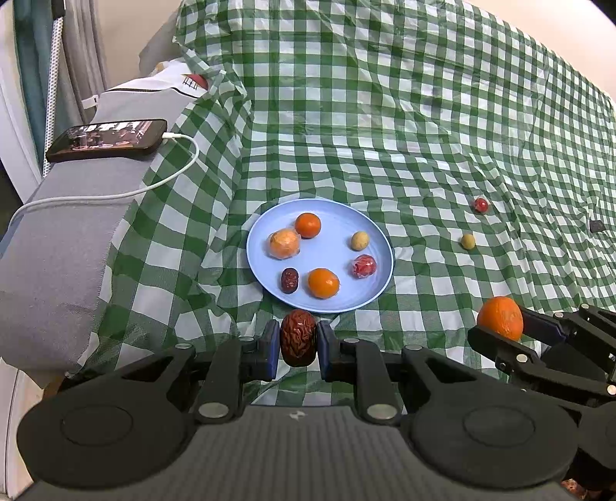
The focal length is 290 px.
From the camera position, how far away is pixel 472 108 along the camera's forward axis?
1.981ft

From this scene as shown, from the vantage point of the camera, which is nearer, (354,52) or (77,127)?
(77,127)

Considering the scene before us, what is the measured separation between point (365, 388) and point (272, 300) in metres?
0.279

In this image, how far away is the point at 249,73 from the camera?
0.550m

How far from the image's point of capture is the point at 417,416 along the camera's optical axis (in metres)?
0.054

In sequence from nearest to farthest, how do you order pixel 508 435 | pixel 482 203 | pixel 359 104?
pixel 508 435, pixel 482 203, pixel 359 104

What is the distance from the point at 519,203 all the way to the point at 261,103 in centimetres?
67.6

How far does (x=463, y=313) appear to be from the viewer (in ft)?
1.162

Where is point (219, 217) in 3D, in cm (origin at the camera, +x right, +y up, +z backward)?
(-10.3, 5.2, -36.0)

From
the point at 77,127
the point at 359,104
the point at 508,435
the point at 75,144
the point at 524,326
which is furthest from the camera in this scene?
the point at 359,104

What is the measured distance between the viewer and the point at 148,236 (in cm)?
25.6

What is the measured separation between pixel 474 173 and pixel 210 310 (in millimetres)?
655

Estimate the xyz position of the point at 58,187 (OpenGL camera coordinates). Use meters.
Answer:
(-0.258, 0.074, -0.219)

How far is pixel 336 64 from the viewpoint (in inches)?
21.80

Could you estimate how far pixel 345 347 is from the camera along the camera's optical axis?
0.334 ft

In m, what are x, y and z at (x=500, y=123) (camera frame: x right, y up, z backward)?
(0.583, 0.387, -0.611)

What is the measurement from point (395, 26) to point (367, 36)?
7.8cm

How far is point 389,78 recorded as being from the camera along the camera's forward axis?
584mm

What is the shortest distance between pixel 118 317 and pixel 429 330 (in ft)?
1.146

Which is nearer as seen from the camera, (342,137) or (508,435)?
(508,435)

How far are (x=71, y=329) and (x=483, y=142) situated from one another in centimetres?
92.4

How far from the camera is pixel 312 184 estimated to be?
1.672 ft

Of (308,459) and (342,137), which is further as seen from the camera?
(342,137)
